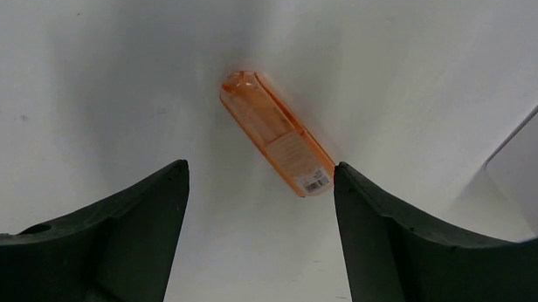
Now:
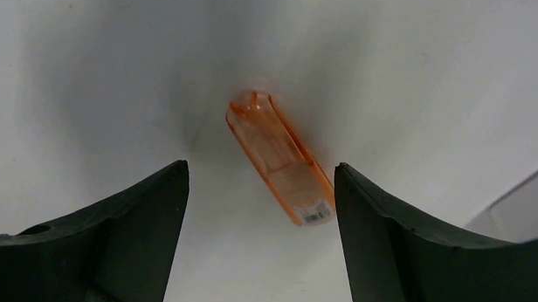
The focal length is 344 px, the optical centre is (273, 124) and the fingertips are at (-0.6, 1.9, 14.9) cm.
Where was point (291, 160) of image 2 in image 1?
[283, 130]
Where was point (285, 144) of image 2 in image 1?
[276, 116]
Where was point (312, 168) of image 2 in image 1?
[303, 136]
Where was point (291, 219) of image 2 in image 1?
[293, 190]
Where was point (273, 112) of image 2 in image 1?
[261, 87]
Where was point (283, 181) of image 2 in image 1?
[279, 151]
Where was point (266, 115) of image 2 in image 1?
[255, 91]
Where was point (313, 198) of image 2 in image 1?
[309, 166]
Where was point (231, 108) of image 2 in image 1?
[223, 88]
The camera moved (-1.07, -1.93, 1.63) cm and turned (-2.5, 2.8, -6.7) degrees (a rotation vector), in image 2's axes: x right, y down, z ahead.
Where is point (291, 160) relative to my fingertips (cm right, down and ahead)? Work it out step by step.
Match in image 1: (283, 130)
Lens distortion: small
Corrected for the turn = (283, 130) rotated by (2.5, -2.8, 6.7) degrees = (266, 115)
Disparity in y = 115 - 160 = -45 px
Pixels from centre = 115 - 124 = -9 px
Depth = (focal length * move down - pixels from centre * move ahead) / disparity = (344 * (-1.93) - (-9) * 1.63) / (-45) = (-663.92 - (-14.67)) / (-45) = -649.25 / (-45) = 14.4 cm
Right of the camera = (x - centre x) * depth / focal length = (291 - 273) * 14.4 / 344 = 0.8 cm
Down from the camera = (y - centre y) * depth / focal length = (160 - 124) * 14.4 / 344 = 1.5 cm
Offset = (right, down, depth) - fingertips = (0.8, 1.5, 14.4) - (-0.6, 1.9, 14.9) = (1.4, -0.4, -0.5) cm
Between the fingers? yes
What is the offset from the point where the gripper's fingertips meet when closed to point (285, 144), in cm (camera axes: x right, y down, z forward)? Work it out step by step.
Match in image 1: (276, 116)
Lens distortion: small
Corrected for the turn = (276, 116) rotated by (2.5, -2.8, 6.7) degrees = (261, 100)
Disparity in y = 100 - 144 = -44 px
Pixels from centre = 100 - 124 = -24 px
Depth = (focal length * move down - pixels from centre * move ahead) / disparity = (344 * (-1.93) - (-24) * 1.63) / (-44) = (-663.92 - (-39.12)) / (-44) = -624.8 / (-44) = 14.2 cm
Right of the camera = (x - centre x) * depth / focal length = (285 - 273) * 14.2 / 344 = 0.5 cm
Down from the camera = (y - centre y) * depth / focal length = (144 - 124) * 14.2 / 344 = 0.8 cm
Offset = (right, down, depth) - fingertips = (0.5, 0.8, 14.2) - (-0.6, 1.9, 14.9) = (1.1, -1.1, -0.7) cm
Between the fingers? maybe
